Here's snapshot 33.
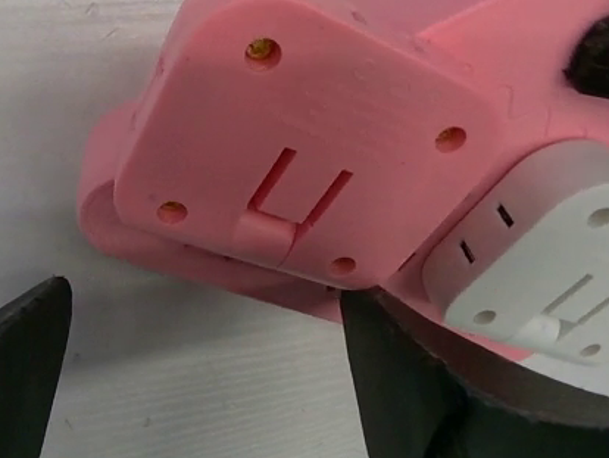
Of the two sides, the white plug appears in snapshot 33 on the right.
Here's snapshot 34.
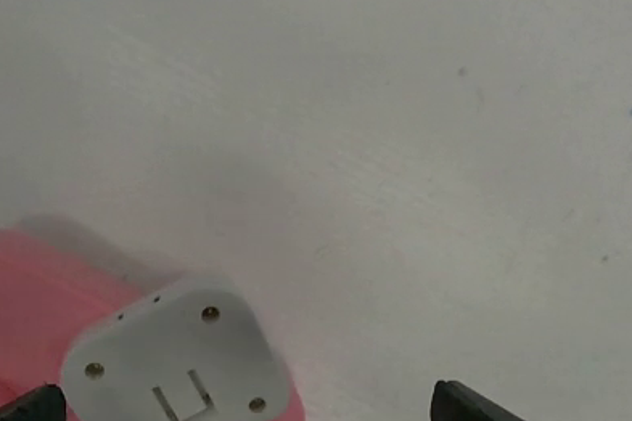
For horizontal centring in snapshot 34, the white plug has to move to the right.
